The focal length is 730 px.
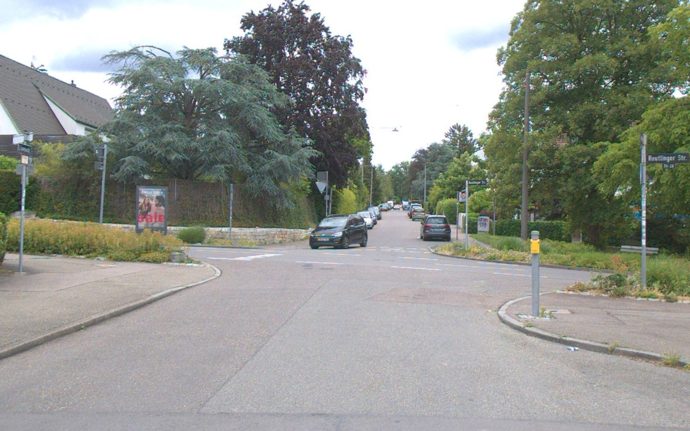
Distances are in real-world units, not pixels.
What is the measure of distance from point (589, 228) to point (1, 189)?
3147 centimetres

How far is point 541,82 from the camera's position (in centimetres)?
3917

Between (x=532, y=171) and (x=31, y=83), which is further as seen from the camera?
(x=31, y=83)

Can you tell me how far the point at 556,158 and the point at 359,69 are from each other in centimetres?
2272

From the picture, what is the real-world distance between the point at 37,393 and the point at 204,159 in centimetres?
3174

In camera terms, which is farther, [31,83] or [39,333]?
[31,83]

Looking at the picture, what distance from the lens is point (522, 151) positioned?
38.7 m

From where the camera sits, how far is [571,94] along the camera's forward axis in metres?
42.0

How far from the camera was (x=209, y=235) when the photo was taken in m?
38.6

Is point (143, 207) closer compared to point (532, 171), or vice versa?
point (143, 207)

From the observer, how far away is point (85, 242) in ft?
72.1

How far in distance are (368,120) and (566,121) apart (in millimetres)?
24451

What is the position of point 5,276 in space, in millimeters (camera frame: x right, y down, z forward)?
(-7105, 1213, 15849)

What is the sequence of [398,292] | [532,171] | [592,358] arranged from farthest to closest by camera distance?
[532,171], [398,292], [592,358]

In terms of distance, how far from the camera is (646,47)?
38.3 metres

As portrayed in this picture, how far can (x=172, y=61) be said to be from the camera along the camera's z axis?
4231 centimetres

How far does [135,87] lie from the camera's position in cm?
3822

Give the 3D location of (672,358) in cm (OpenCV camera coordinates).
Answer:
(346, 145, 759)

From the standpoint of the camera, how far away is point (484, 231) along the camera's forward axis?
51998 millimetres

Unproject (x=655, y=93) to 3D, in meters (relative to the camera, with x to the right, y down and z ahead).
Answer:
(17.90, -6.70, 41.41)

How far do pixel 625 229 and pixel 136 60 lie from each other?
31.2 meters

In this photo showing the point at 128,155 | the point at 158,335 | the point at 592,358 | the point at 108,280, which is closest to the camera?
the point at 592,358

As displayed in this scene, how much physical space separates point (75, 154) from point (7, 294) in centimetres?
2520
